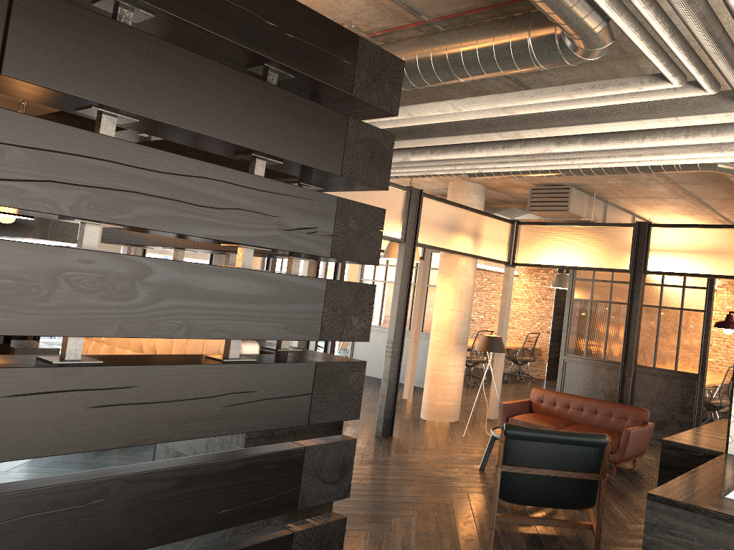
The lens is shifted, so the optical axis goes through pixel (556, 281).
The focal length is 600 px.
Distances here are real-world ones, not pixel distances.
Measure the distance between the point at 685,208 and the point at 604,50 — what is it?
540 centimetres

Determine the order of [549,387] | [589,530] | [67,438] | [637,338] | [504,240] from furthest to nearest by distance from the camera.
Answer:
[549,387], [504,240], [637,338], [589,530], [67,438]

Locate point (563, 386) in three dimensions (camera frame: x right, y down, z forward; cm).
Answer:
(11, 156, 883)

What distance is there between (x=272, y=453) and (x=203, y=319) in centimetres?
68

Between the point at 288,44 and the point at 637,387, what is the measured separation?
6.61 meters

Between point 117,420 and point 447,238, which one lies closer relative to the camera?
point 117,420

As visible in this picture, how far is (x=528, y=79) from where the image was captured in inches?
160

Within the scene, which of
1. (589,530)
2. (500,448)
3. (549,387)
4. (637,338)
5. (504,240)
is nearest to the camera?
(500,448)

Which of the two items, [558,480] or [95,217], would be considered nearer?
[95,217]

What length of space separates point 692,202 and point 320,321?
564 cm

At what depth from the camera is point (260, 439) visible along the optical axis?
8.49ft

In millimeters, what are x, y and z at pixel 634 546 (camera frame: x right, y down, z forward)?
(541, 1827, 4095)

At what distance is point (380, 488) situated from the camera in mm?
4759

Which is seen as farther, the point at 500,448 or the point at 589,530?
the point at 589,530

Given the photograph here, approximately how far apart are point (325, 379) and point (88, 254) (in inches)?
42.9

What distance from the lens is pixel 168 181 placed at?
2.16 meters

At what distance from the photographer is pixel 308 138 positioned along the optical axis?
2627 millimetres

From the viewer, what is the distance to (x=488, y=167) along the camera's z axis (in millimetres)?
5264

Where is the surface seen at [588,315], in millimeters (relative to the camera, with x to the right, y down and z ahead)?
(471, 505, 8739)

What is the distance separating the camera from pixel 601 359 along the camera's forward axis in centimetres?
855

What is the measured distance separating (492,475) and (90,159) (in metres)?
4.21

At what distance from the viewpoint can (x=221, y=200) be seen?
2324 mm

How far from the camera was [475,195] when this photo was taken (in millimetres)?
7756
